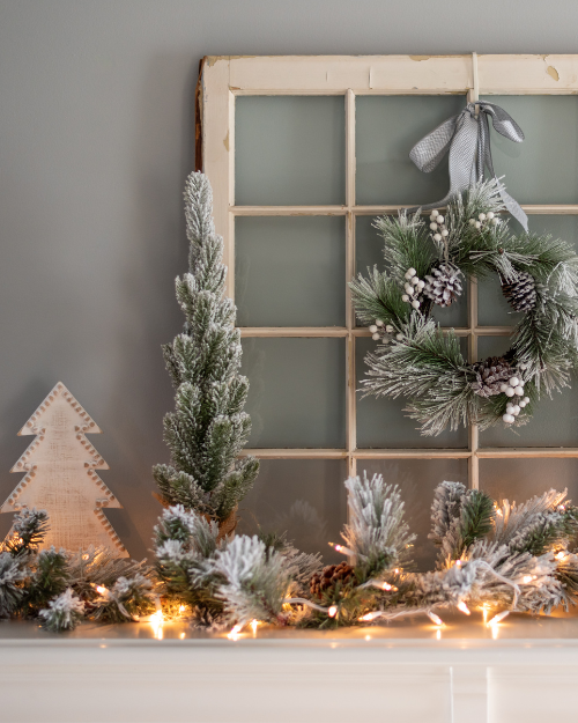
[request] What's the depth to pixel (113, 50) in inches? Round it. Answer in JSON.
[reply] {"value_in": 48}
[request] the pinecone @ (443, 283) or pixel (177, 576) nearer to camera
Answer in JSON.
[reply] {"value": "pixel (177, 576)"}
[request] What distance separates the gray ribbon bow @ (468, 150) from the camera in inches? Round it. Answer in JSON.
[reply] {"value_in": 45}
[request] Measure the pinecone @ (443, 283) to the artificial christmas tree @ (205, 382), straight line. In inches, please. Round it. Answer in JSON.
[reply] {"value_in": 16}
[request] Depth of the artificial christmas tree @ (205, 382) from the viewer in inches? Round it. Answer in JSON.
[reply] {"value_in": 42}
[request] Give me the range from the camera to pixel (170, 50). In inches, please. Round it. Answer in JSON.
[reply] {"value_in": 48}
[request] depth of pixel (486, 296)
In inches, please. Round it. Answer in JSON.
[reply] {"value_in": 48}
